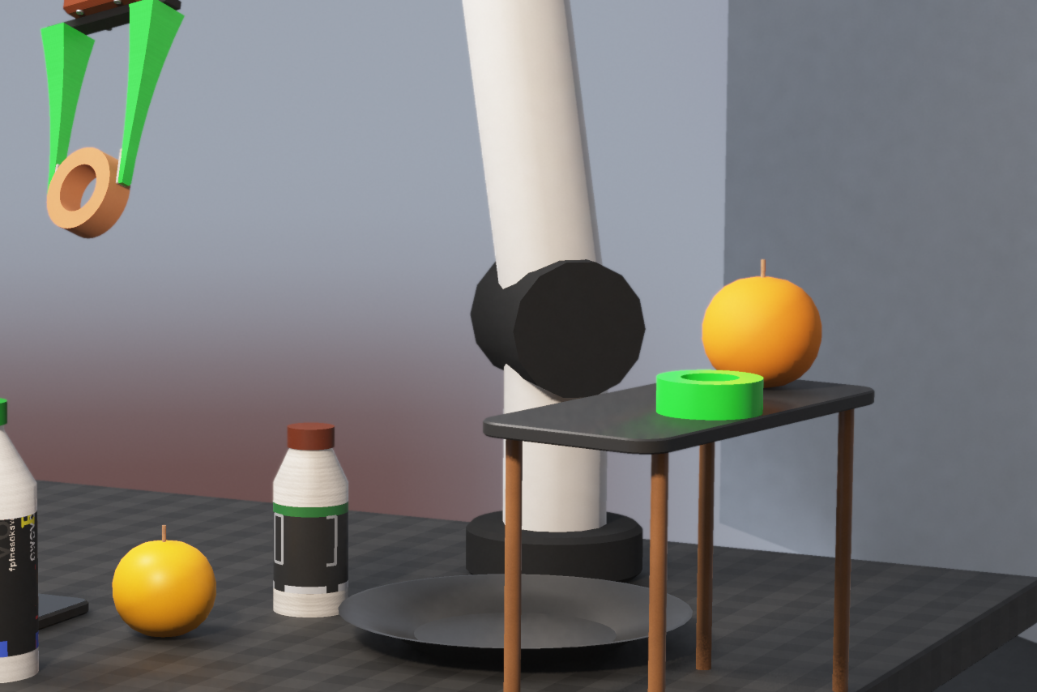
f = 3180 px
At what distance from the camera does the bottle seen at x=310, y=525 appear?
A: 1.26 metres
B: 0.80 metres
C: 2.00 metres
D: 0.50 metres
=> C
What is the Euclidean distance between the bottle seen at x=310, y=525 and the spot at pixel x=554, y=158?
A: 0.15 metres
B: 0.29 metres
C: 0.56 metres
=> B
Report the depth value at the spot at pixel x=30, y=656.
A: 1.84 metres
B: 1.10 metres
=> A
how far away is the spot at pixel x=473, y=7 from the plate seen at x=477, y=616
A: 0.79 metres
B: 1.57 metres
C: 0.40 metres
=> C
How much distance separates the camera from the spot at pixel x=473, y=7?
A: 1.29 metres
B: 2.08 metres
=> B
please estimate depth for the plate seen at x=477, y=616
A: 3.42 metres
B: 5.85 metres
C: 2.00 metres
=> C
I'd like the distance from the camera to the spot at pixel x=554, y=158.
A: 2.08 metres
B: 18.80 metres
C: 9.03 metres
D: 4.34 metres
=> A
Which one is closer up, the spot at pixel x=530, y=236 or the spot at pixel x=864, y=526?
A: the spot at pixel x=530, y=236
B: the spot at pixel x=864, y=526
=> A
